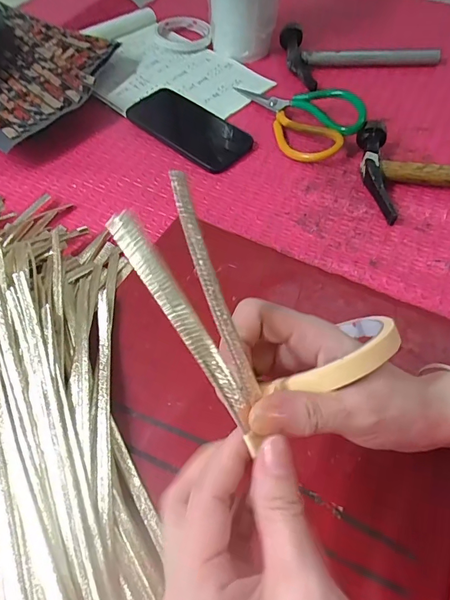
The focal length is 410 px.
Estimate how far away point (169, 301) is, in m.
0.15
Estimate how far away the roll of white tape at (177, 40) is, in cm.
63.5
